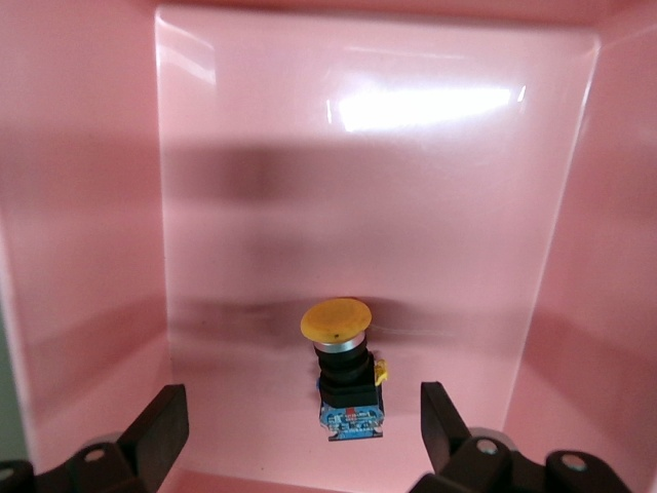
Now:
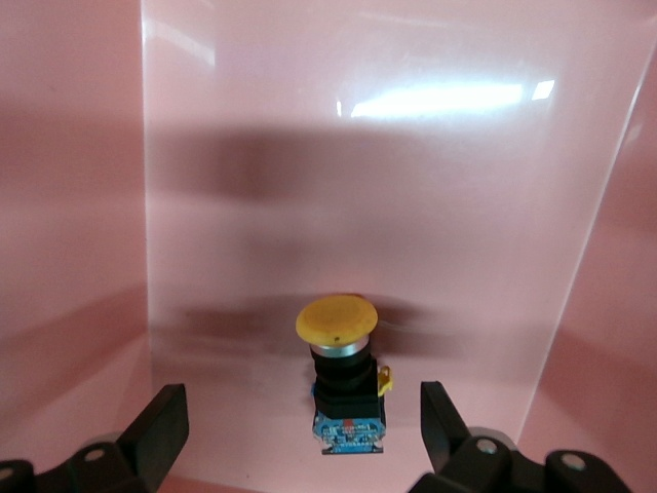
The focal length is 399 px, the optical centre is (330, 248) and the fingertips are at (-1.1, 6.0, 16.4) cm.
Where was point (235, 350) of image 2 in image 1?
[246, 351]
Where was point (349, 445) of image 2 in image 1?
[352, 431]
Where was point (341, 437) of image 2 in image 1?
[345, 424]
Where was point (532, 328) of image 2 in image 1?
[510, 317]
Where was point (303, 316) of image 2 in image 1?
[306, 318]
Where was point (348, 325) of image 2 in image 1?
[346, 323]
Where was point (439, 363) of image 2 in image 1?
[430, 352]
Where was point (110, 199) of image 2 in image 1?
[132, 211]
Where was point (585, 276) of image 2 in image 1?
[553, 269]
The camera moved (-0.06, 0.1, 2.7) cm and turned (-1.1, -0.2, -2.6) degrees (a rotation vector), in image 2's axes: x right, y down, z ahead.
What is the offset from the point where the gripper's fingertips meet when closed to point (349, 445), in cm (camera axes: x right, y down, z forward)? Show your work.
In image 1: (352, 431)
Lens distortion: small
With the camera's turn undone = (352, 431) rotated by (1.1, 0.2, 2.6) degrees = (345, 423)
Shift in y = 423 - 445 = -22 px
Pixels from centre = 423 - 248 = 175 px
Depth = (focal length * move down - pixels from centre * move ahead) / shift = (399 * 0.1 - 175 * 2.7) / (-22) = (39.9 - 472.5) / (-22) = -432.6 / (-22) = 19.7 cm
Right of the camera = (x - centre x) * depth / focal length = (349 - 330) * 19.7 / 399 = 0.9 cm
Down from the camera = (y - centre y) * depth / focal length = (445 - 248) * 19.7 / 399 = 9.7 cm
Offset = (right, down, depth) - fingertips = (0.9, 9.7, 19.7) - (-1.1, 6.0, 16.4) = (2.0, 3.7, 3.3) cm
Between the fingers? no
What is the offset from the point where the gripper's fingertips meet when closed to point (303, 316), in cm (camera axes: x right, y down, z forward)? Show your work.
In image 1: (306, 318)
Lens distortion: small
With the camera's turn undone = (306, 318) rotated by (1.1, 0.2, 2.6) degrees = (305, 309)
Shift in y = 309 - 316 = -7 px, too small to triangulate
Depth by eye: about 19.3 cm
Right of the camera = (x - centre x) * depth / focal length = (303 - 330) * 19.3 / 399 = -1.3 cm
Down from the camera = (y - centre y) * depth / focal length = (316 - 248) * 19.3 / 399 = 3.3 cm
Offset = (right, down, depth) - fingertips = (-1.3, 3.3, 19.3) - (-1.1, 6.0, 16.4) = (-0.2, -2.7, 2.9) cm
Between the fingers? no
